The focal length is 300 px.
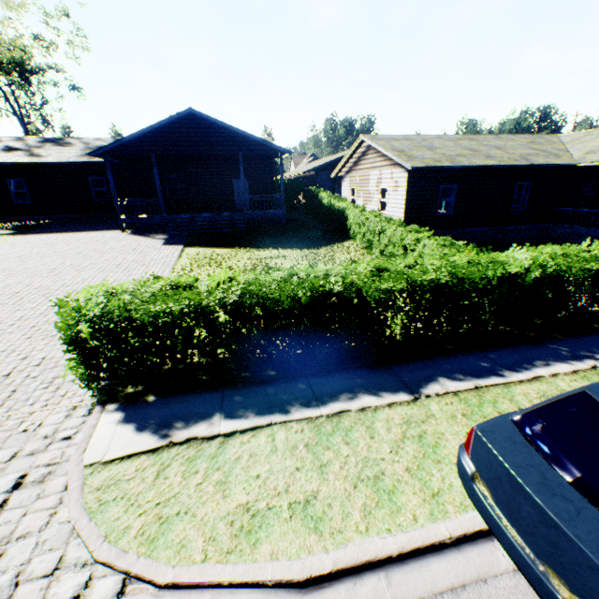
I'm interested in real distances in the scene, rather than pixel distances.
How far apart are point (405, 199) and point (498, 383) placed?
13.0 meters

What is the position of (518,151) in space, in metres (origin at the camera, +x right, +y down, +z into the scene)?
(13.13, -8.92, 18.00)

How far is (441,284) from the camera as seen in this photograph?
6387 mm

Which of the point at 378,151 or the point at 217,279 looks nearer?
the point at 217,279

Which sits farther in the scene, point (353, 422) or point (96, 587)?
point (353, 422)

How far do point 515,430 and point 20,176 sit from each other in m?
29.0

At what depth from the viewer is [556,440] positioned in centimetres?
291

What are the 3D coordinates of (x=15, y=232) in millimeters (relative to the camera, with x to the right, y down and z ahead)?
(-18005, -4242, 18984)

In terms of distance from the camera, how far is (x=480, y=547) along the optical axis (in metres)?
3.27

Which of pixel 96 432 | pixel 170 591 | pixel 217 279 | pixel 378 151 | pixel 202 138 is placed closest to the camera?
pixel 170 591

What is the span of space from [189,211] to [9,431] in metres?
19.5

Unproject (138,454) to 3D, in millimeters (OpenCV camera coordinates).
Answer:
(-2355, 2273, 4395)

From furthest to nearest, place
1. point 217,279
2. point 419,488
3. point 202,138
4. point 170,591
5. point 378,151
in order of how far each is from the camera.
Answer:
1. point 378,151
2. point 202,138
3. point 217,279
4. point 419,488
5. point 170,591

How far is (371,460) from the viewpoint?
4.20m

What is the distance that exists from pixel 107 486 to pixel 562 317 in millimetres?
9704

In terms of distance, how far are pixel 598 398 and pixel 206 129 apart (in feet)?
65.2

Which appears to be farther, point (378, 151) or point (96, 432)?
point (378, 151)

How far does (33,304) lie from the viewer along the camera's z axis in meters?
9.48

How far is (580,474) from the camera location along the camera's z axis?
2.63 meters

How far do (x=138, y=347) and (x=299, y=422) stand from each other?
315cm

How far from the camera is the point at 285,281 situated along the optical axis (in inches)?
244

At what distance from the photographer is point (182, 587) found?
2.96 m

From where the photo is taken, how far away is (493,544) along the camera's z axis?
129 inches
